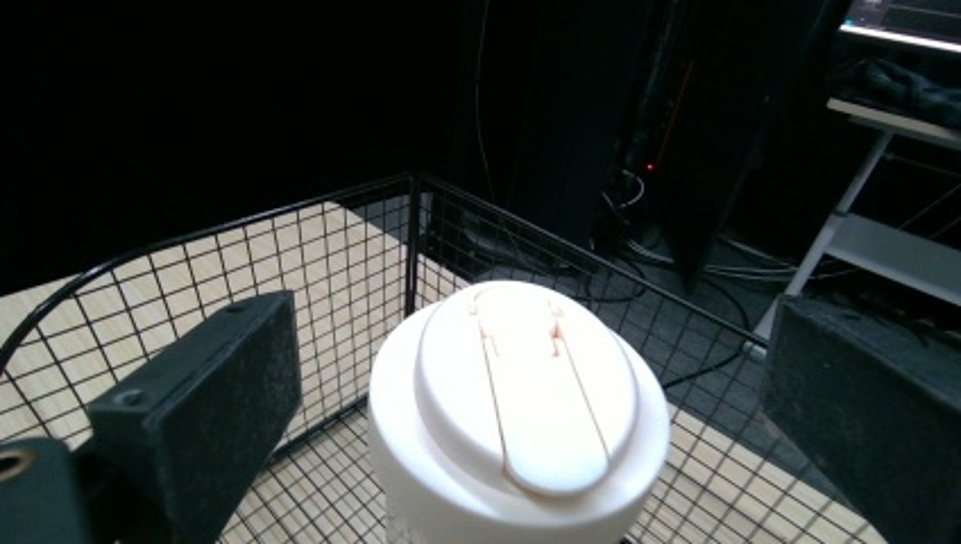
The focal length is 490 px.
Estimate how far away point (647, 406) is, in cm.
14.2
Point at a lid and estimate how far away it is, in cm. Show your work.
Location: (524, 381)
Edge pixels: (418, 360), (636, 413)
Span in the image = sqrt((636 - 418)^2 + (413 - 360)^2) = 224 px
Real span ≈ 5.9 cm
Depth = focal length * real span / span in the image = 490 * 5.9 / 224 = 12.9 cm
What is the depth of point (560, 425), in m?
0.120
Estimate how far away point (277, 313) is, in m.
0.081
